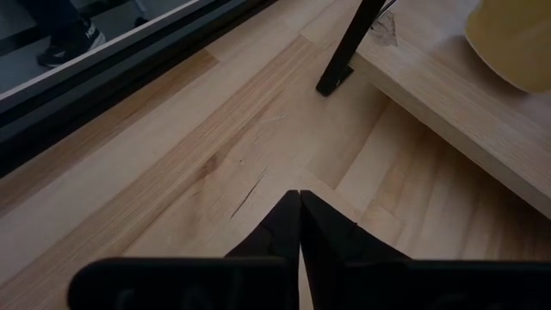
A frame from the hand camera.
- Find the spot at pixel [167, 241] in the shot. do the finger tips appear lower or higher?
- The finger tips are higher in the shot.
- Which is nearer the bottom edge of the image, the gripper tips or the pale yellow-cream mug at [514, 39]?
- The gripper tips are nearer the bottom of the image than the pale yellow-cream mug at [514, 39].
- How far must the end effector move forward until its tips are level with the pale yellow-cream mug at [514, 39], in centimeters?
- Estimated 8.6 cm.
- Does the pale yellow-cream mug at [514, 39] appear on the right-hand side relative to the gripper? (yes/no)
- Yes.
